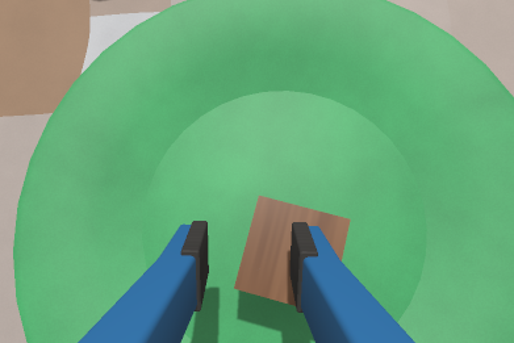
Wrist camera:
What's the along-axis gap between the gripper tips and the plate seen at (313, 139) in cm? Round it. Tell me briefly.
Looks like 7 cm.
Along the tool's up/down axis, how far is point (475, 136) from the gripper's pointing line in cm? Round it. Tell me briefly.
3 cm up relative to the gripper axis.
wrist camera vertical offset from the gripper's centerline to point (111, 99)
(in cm) Round it. Tell me briefly.
A correction of 4 cm up.
left/right + up/down from the gripper's centerline to the plate
(in cm) Round it. Answer in a sentence.
Move the gripper 3 cm right and 2 cm up.
Relative to the gripper, where exactly is point (189, 153): left/right, above/below, ahead/behind in cm? Round it. Tell me briefly.
3 cm left, 2 cm up and 7 cm forward.
Please say distance from gripper finger tip until the cube. (in cm) Round it. Tell me briefly.
About 2 cm.
Before grasping point (475, 136), should you move the gripper right? True or false?
true
